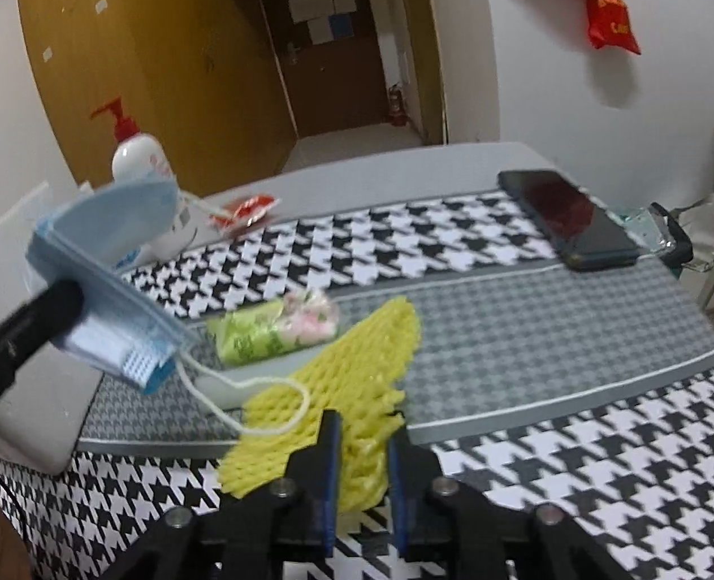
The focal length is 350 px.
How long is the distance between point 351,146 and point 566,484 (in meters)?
3.202

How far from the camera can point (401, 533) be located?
2.49 inches

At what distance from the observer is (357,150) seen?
9.453 feet

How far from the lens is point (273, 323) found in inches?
7.50

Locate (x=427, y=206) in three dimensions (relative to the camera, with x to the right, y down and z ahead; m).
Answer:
(0.067, -0.082, 0.325)

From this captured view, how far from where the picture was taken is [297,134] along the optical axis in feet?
11.750

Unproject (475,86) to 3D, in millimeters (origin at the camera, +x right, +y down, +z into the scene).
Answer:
(483, -869, 1216)

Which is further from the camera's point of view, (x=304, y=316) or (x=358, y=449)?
(x=304, y=316)

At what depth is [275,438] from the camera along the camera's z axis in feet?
0.450

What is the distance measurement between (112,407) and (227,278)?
0.151 m

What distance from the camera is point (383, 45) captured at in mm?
2933

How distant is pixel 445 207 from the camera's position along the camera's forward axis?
318 mm

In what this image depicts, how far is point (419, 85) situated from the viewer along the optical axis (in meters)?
2.332

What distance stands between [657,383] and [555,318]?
8.0cm

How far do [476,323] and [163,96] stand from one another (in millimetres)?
1564

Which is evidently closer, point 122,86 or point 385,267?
point 385,267

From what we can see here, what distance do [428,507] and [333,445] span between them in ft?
0.114

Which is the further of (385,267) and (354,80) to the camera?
(354,80)

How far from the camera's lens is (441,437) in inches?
6.02

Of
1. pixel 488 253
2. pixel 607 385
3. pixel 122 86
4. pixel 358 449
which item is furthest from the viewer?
pixel 122 86

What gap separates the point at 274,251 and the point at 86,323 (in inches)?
8.33

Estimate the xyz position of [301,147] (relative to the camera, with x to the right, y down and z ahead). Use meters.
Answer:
(-0.572, -1.483, 3.340)

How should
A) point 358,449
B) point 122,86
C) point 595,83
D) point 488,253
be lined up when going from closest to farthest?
1. point 358,449
2. point 488,253
3. point 595,83
4. point 122,86
